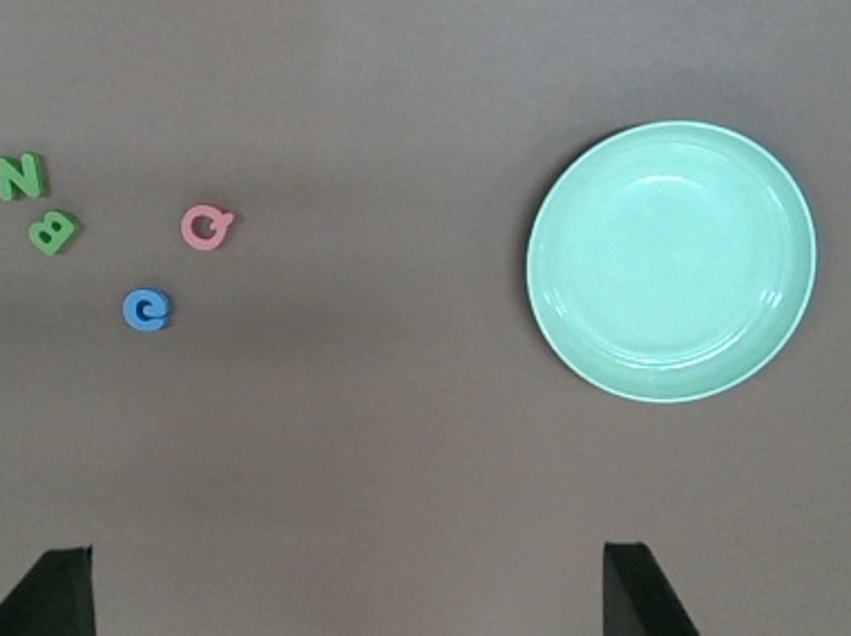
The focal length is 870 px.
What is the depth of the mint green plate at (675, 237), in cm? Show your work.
Real size ≈ 19.7 cm
Opposite edges: (528, 263), (814, 263)
Apparent size = 814 - 528 = 286 px
Distance from the camera = focal length * real size / apparent size = 870 * 19.7 / 286 = 59.9 cm
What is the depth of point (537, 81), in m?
0.597
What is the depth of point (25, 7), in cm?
59.7
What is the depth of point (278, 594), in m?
0.675
